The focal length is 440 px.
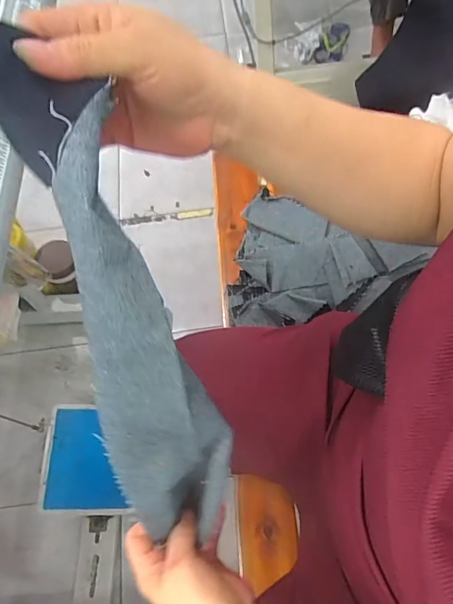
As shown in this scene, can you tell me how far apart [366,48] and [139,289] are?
1788 millimetres

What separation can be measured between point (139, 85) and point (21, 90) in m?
0.060

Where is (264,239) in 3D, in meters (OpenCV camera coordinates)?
(0.060, -0.083, 0.658)

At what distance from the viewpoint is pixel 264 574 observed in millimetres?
488

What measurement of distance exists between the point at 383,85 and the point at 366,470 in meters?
1.024

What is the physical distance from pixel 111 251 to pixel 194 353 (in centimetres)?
34.5

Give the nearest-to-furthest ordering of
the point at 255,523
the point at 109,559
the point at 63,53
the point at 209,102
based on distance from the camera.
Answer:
the point at 63,53 < the point at 209,102 < the point at 255,523 < the point at 109,559

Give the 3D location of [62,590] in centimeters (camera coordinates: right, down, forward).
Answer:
(-35.9, 64.5, 93.1)

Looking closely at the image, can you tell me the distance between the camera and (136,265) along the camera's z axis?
9.77 inches

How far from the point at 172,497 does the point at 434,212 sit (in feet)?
0.994

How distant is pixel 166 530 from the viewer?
338mm

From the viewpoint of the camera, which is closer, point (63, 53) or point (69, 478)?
point (63, 53)

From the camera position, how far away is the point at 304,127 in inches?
12.40

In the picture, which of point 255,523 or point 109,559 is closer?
point 255,523

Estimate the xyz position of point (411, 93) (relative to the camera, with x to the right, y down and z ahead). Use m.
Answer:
(0.469, -0.503, 1.141)

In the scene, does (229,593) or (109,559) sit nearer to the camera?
(229,593)

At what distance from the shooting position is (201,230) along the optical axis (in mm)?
1391

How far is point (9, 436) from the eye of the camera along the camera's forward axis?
116.3 cm

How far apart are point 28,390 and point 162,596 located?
1.067 meters

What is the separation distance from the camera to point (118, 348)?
9.96 inches

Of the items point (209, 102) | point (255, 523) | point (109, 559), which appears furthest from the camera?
point (109, 559)

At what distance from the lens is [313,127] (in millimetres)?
317

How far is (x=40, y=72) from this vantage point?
253 mm
